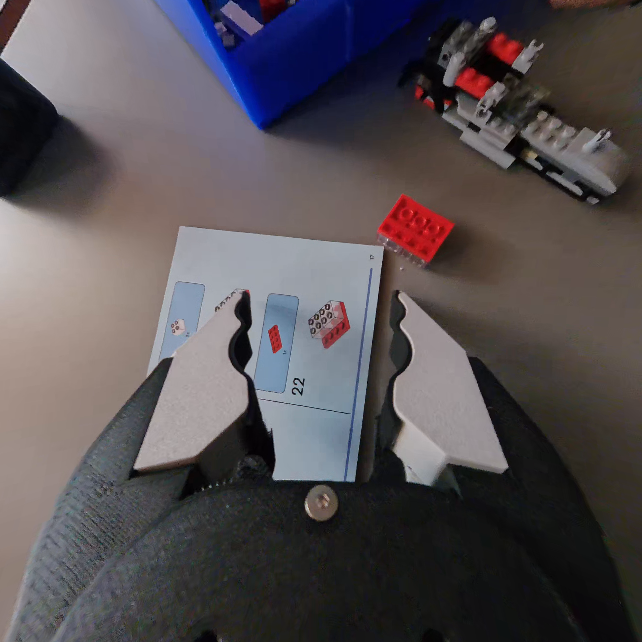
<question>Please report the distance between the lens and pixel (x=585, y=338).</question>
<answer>around 141 millimetres</answer>
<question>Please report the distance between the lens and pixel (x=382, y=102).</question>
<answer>around 169 millimetres</answer>
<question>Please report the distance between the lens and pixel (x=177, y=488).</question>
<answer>around 56 millimetres</answer>
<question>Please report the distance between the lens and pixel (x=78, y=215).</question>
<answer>around 176 millimetres</answer>
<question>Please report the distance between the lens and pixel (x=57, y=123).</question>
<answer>around 186 millimetres</answer>
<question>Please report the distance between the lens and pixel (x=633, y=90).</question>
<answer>around 156 millimetres</answer>
